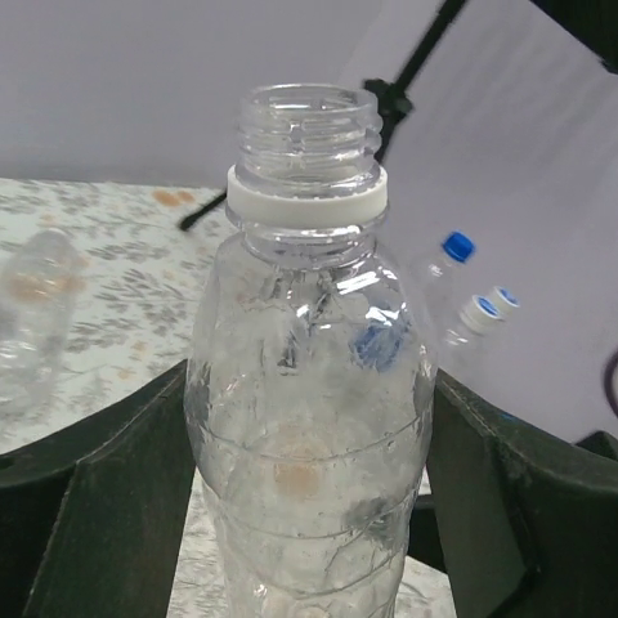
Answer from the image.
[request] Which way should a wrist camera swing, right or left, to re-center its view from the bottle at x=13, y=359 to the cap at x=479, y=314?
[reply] right
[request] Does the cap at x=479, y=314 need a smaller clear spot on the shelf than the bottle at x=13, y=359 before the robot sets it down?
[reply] yes
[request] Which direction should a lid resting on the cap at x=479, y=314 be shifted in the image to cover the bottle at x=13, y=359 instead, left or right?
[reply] left
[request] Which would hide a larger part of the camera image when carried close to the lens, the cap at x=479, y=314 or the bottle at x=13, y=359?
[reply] the bottle
